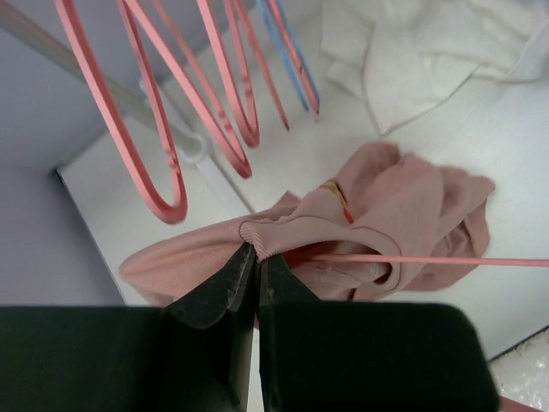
the spot at pixel (360, 27) z distance from camera (inches) = 22
camera depth of the spot at pixel (26, 247) (inches) = 22
the spot at pixel (518, 316) depth from viewpoint (inches) = 18
